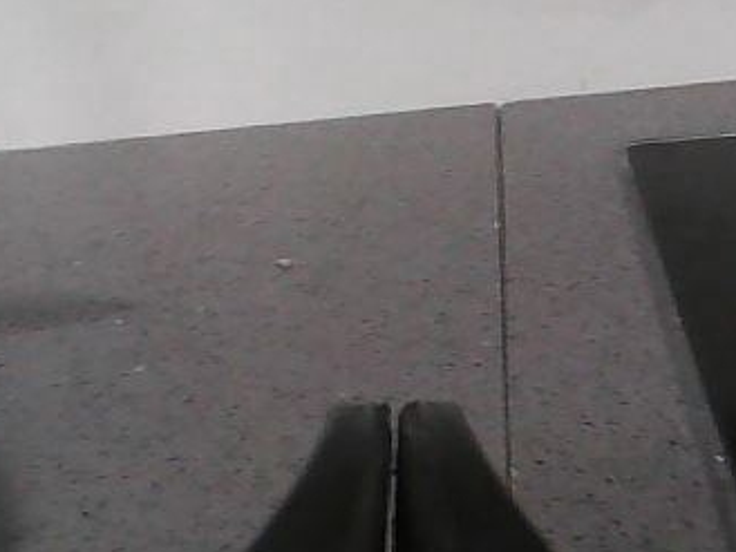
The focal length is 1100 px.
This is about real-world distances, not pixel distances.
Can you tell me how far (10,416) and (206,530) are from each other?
103 millimetres

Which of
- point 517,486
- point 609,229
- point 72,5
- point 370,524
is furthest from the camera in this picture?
point 72,5

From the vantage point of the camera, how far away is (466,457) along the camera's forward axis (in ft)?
0.339

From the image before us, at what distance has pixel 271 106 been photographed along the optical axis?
629 millimetres

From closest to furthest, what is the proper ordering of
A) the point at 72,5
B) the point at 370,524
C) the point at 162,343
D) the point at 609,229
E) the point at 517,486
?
the point at 370,524 < the point at 517,486 < the point at 162,343 < the point at 609,229 < the point at 72,5

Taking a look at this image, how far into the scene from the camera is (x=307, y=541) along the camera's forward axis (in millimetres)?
89

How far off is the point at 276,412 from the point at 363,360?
0.122 feet

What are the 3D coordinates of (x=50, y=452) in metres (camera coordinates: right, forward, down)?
(-0.096, 0.345, 0.053)

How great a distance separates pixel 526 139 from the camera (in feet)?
1.778

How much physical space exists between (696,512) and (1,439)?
0.689 feet

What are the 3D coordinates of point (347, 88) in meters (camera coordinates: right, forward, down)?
(-0.011, 0.620, -0.106)

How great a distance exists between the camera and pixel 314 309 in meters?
0.410

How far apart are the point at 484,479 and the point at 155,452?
0.820ft

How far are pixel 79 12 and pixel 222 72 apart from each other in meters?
0.085

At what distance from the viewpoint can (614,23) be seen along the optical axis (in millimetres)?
586

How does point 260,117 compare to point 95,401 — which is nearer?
point 95,401

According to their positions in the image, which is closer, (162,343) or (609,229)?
(162,343)

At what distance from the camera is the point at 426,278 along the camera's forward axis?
0.422m

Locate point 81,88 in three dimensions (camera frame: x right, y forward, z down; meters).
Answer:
(-0.164, 0.641, -0.108)

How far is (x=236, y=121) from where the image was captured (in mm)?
635

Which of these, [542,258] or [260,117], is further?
[260,117]

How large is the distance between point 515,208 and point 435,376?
0.448 feet

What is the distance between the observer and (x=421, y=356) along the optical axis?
0.367 m
